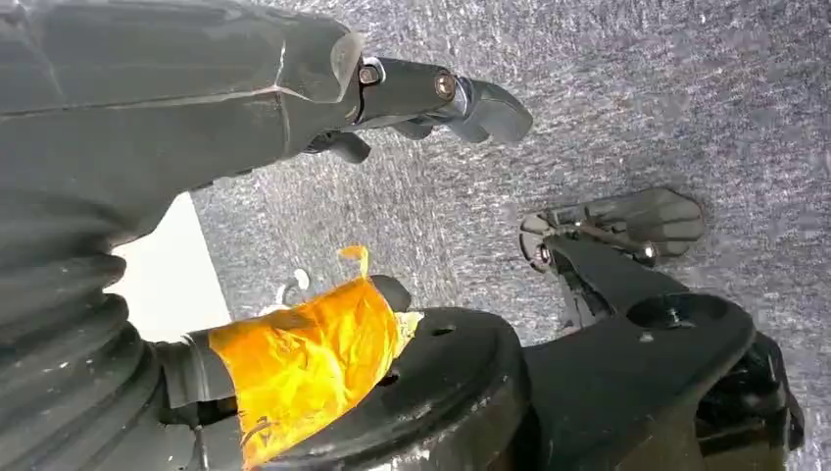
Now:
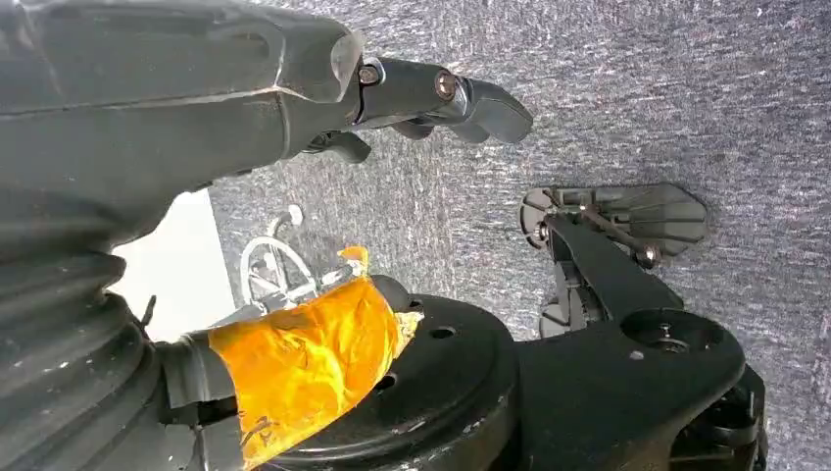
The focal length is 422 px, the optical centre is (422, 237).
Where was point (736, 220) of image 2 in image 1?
[730, 212]
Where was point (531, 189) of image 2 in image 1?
[526, 216]
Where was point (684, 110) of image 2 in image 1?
[656, 117]
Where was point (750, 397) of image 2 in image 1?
[768, 362]
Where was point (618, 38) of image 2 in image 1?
[580, 62]
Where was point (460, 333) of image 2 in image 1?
[459, 329]
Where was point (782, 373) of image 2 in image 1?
[817, 361]
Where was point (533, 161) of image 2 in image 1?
[523, 188]
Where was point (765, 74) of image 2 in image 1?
[723, 71]
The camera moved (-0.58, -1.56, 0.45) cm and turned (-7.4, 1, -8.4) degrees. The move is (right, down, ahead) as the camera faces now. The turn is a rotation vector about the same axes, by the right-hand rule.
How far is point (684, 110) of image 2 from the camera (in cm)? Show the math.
Match in image 1: (656, 117)
Lens distortion: small
With the camera's turn undone = (656, 117) rotated by (7.4, -1, 8.4) degrees = (675, 94)
Shift in y = 94 − 110 = -16 px
Pixels from centre = 94 − 237 = -143 px
Depth = (focal length × move down − pixels from centre × move ahead) / shift = (422 × (-1.56) − (-143) × 0.45) / (-16) = (-658.32 − (-64.35)) / (-16) = -593.97 / (-16) = 37.1 cm
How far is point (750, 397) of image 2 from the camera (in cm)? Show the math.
Match in image 1: (768, 362)
Lens distortion: small
With the camera's turn undone = (768, 362) rotated by (7.4, -1, 8.4) degrees = (727, 349)
Shift in y = 349 − 397 = -48 px
Pixels from centre = 349 − 237 = 112 px
Depth = (focal length × move down − pixels from centre × move ahead) / shift = (422 × (-1.56) − 112 × 0.45) / (-48) = (-658.32 − 50.4) / (-48) = -708.72 / (-48) = 14.8 cm
